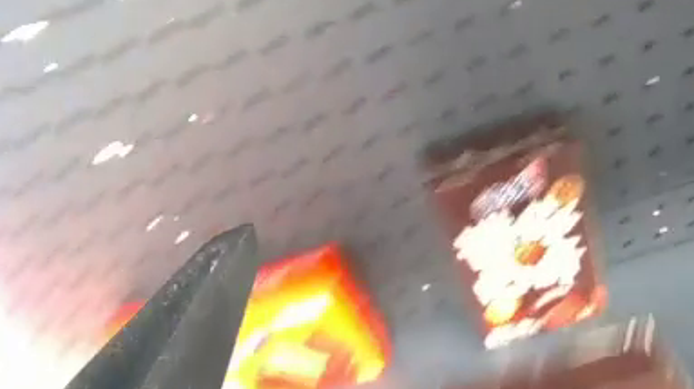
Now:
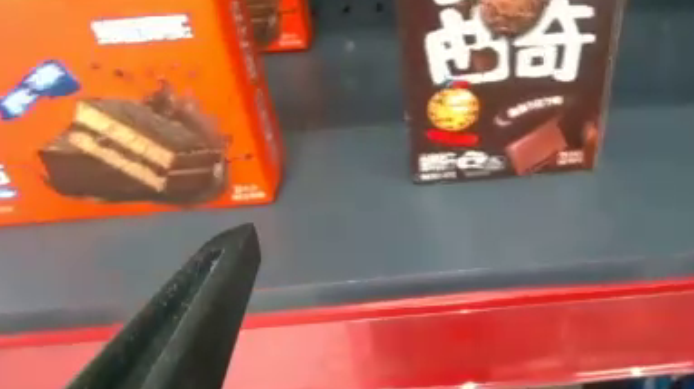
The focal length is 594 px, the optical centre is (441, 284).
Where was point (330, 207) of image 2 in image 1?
out of view
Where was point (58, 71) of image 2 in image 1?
out of view
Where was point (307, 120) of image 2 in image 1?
out of view
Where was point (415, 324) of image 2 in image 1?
out of view
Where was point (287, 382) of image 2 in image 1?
out of view
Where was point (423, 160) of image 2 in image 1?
out of view
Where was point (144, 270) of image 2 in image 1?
out of view
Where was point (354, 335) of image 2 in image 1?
out of view
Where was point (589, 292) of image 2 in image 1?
out of view
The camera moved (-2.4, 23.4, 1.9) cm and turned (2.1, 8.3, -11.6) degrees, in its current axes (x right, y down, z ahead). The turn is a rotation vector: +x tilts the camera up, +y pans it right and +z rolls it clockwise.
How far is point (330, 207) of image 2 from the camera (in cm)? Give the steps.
Same point in image 1: out of view, so can't triangulate
Depth ≈ 27.7 cm
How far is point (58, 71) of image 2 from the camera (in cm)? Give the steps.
Same point in image 1: out of view, so can't triangulate
Depth ≈ 23.8 cm
